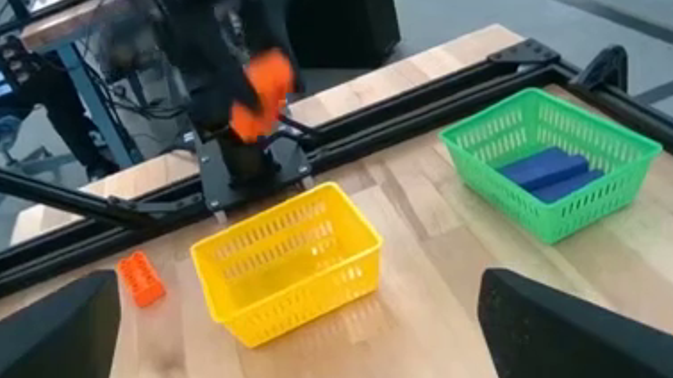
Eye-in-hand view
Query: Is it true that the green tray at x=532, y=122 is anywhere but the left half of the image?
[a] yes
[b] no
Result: a
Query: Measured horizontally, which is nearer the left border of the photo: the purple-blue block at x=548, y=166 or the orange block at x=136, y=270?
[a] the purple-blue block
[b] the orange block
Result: b
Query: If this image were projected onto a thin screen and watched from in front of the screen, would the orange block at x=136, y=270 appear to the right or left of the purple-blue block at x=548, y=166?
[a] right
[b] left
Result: b
